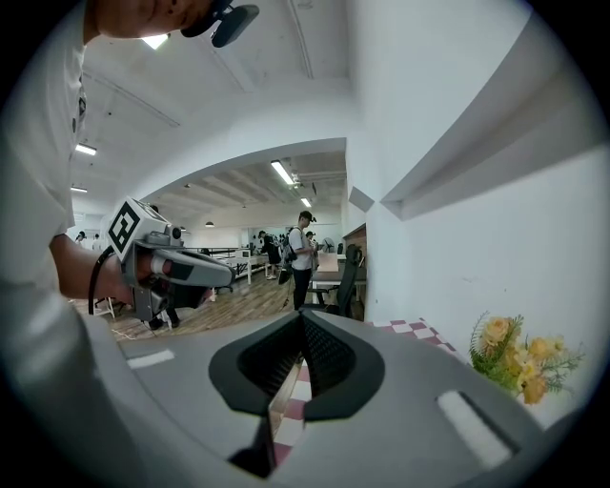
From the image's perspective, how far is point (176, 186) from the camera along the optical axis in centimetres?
183.3

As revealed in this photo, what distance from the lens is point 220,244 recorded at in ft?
16.490

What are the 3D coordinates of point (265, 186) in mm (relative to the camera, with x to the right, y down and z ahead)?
(-1371, -1976, 4633)

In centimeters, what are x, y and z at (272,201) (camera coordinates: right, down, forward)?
(-117.7, -149.7, 488.0)

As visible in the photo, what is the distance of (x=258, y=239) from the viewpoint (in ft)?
16.254

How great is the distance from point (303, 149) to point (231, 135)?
94.7 centimetres

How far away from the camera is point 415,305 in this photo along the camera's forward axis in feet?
2.366

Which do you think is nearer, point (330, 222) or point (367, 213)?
point (367, 213)

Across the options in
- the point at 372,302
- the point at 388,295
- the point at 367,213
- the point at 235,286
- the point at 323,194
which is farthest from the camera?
the point at 323,194

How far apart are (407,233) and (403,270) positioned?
0.880 ft

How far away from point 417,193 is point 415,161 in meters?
0.330

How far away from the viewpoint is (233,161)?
1457 millimetres

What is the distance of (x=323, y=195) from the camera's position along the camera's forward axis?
16.258 feet

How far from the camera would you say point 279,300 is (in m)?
2.976

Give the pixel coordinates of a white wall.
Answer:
(458,190)

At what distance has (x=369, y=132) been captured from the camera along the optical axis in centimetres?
95.2

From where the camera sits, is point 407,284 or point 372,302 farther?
point 372,302

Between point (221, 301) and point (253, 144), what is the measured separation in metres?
3.051
